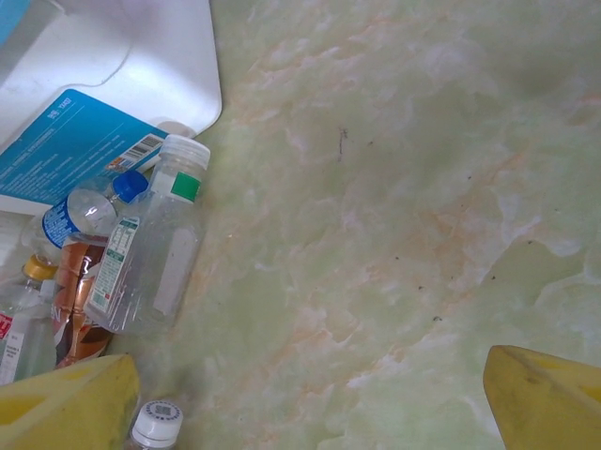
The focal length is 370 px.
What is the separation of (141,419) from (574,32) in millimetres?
354

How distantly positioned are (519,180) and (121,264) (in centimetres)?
27.1

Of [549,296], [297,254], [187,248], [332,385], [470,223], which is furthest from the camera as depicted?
[187,248]

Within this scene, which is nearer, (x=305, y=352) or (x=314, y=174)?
(x=305, y=352)

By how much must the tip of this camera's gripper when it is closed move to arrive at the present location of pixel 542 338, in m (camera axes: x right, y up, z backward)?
(0.114, -0.018, -0.082)

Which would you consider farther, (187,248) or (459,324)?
(187,248)

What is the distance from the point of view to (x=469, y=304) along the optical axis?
0.641ft

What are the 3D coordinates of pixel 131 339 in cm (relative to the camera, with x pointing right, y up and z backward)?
(-16.2, -10.8, -34.4)

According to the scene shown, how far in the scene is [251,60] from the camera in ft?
1.119

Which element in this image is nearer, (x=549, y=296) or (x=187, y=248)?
(x=549, y=296)

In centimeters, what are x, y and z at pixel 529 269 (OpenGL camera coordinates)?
(11.5, -2.2, -18.4)

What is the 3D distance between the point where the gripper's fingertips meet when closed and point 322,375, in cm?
15.1

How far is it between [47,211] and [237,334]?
26.0 centimetres

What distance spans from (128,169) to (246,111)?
142 mm

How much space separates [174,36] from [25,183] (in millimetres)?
208

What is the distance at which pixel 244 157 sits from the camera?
31.6 centimetres

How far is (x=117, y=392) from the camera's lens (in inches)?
3.36

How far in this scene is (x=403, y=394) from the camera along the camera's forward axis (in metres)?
0.203

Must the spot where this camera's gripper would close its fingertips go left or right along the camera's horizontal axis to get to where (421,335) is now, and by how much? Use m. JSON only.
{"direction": "right", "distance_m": 0.065}

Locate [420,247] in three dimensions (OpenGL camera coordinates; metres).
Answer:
(0.069, -0.013, -0.217)

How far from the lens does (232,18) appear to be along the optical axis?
0.374 m

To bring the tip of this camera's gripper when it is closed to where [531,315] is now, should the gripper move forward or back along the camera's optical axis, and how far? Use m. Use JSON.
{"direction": "forward", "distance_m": 0.086}

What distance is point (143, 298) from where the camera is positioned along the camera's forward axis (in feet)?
0.936

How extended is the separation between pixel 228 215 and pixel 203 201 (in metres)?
0.038

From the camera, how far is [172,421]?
249 millimetres

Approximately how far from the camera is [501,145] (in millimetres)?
204

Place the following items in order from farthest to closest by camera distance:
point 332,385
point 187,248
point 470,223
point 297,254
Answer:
point 187,248
point 297,254
point 332,385
point 470,223
